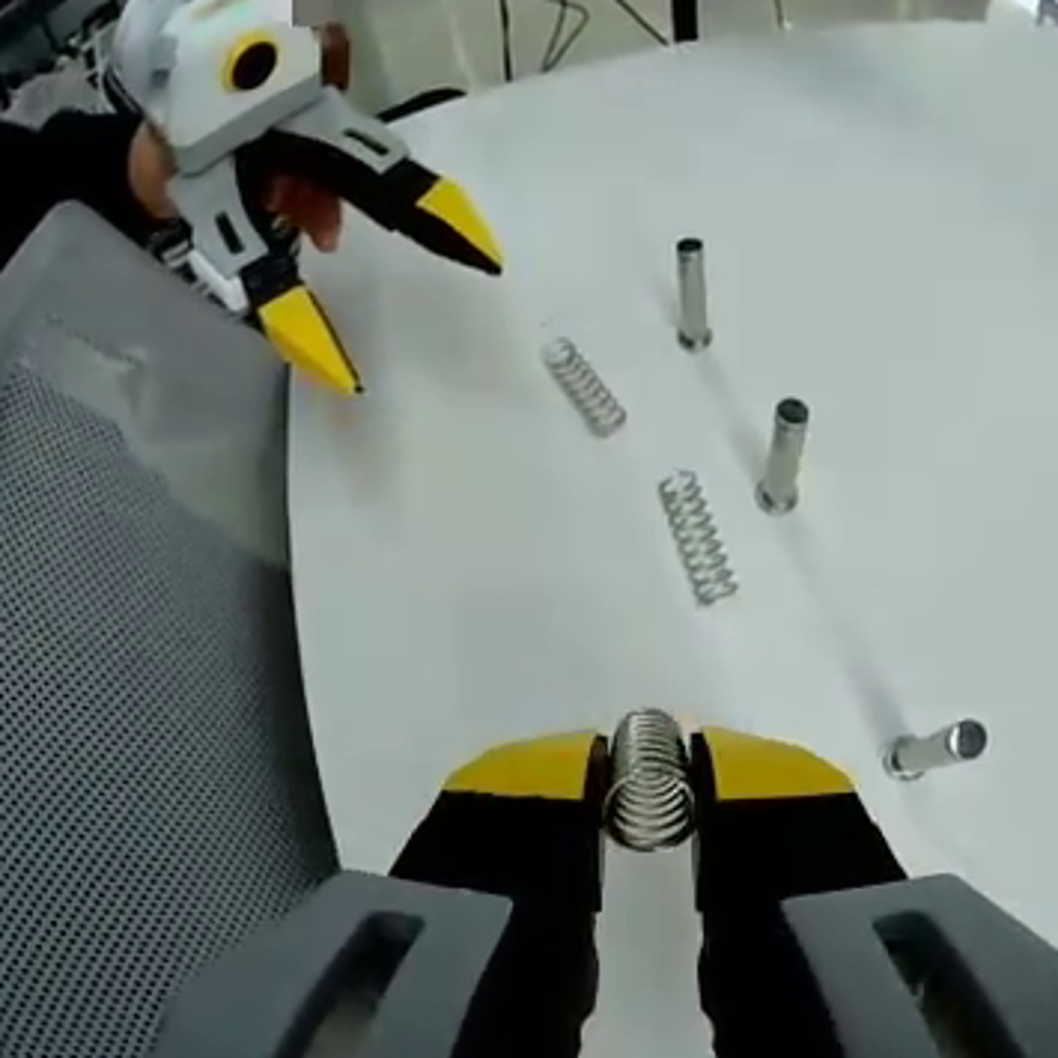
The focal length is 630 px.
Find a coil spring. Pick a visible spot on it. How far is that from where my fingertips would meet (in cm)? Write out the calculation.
Where the fingertips would meet: pixel (643, 750), depth ≈ 12.5 cm
Coil spring: pixel (683, 502), depth ≈ 25.1 cm
Ahead = object depth - fingertip depth = 25.1 - 12.5 = 12.6 cm
Right of the fingertips ≈ 2.0 cm
Down from the fingertips ≈ -4.6 cm
Distance = √(ahead² + right² + down²) = √(12.6² + 2.0² + (-4.6)²) = 13.6 cm
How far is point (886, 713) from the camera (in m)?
0.20
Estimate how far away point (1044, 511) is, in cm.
22.9
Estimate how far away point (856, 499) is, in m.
0.24
